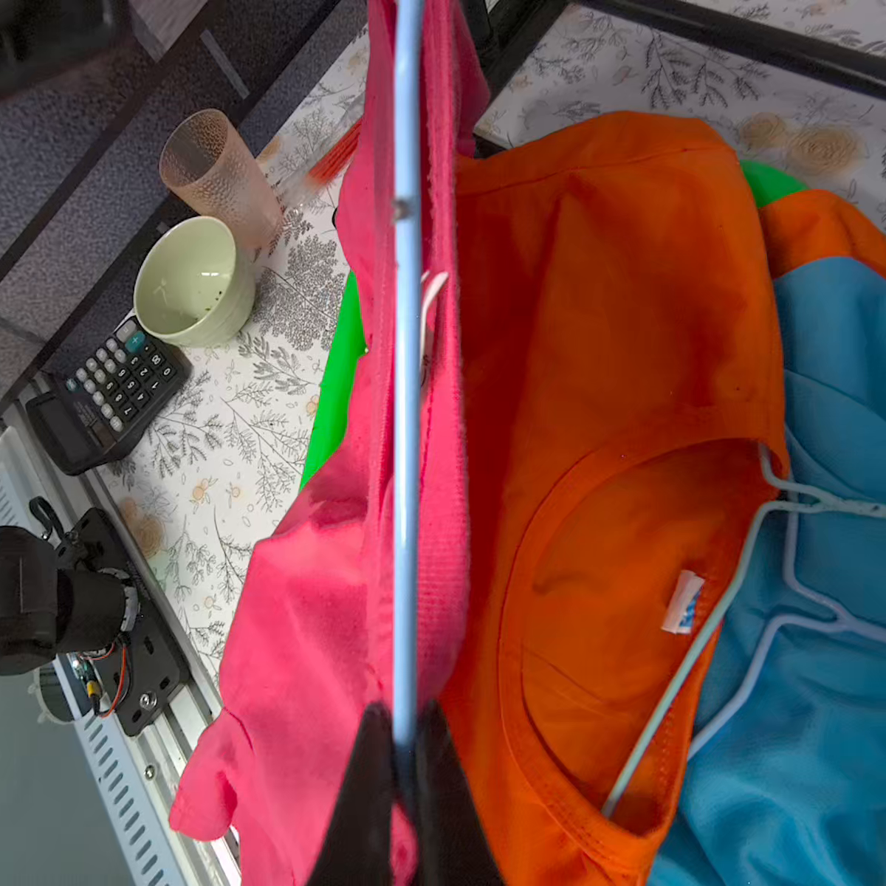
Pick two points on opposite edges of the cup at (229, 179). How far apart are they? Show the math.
Actual size ≈ 6.9 cm
Edges: (191, 208), (255, 161)
Size in pixels = √((255 − 191)² + (208 − 161)²) = 79 px
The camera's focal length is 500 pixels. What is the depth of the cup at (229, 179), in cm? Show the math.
Distance from the camera = focal length × actual size ÷ size in pixels = 500 × 6.9 ÷ 79 = 43.7 cm
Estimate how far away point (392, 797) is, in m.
0.069
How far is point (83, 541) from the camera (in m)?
0.475
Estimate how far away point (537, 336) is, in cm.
26.0
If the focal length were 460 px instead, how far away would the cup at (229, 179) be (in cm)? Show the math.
Distance from the camera = focal length × actual size ÷ size in pixels = 460 × 6.9 ÷ 79 = 40.2 cm
